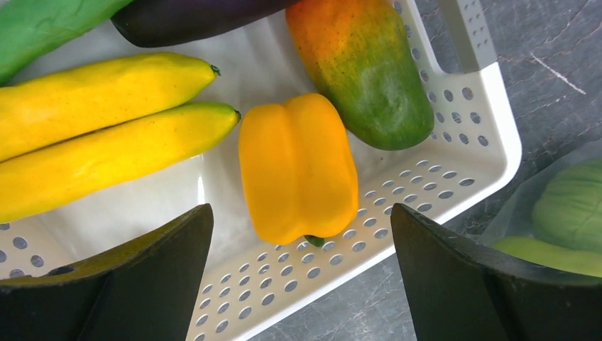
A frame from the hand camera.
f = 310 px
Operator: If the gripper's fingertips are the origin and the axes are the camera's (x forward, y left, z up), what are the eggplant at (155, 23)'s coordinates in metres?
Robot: (0.008, 0.076, 0.095)
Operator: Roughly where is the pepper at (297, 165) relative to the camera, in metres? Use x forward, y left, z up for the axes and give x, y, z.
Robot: (0.155, 0.004, 0.003)
